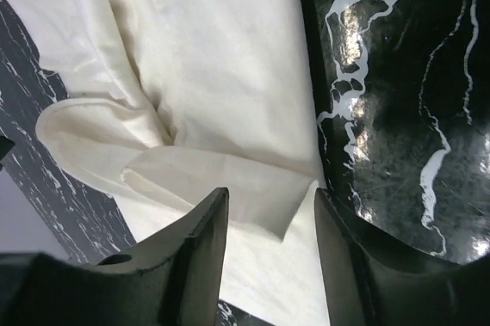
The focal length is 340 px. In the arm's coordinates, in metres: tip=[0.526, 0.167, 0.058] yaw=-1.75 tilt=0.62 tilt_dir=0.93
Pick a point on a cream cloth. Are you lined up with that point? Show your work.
Cream cloth: at (211, 52)
Where the gripper would land, going straight down: (308, 153)
Error right in the picture ≈ -0.062 m
Error up in the picture ≈ 0.042 m
Picture right, in the arm's axes = (cos(yaw), sin(yaw)) = (cos(-1.75), sin(-1.75)) = (-0.178, -0.984)
Picture up, in the arm's axes = (-sin(yaw), cos(yaw)) = (0.984, -0.178)
Move = error right × picture right + error up × picture up = -0.062 × (-0.178, -0.984) + 0.042 × (0.984, -0.178) = (0.052, 0.054) m
Target = tip + move = (0.526, 0.167) + (0.052, 0.054) = (0.578, 0.221) m
Distance to move = √(0.052² + 0.054²) = 0.075 m
Lined up (within 0.02 m)? 0.075 ≥ 0.02, so no
